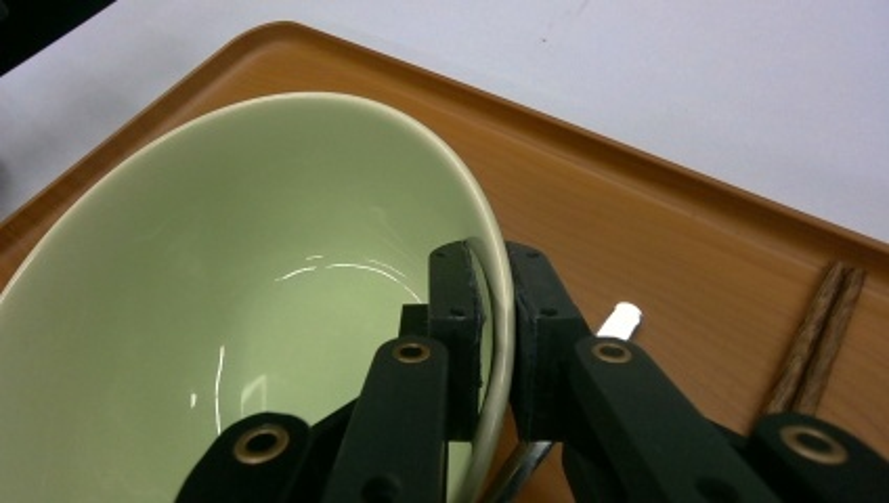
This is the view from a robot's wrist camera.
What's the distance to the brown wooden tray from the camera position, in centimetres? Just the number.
15.3

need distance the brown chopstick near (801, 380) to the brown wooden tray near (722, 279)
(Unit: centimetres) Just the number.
3.7

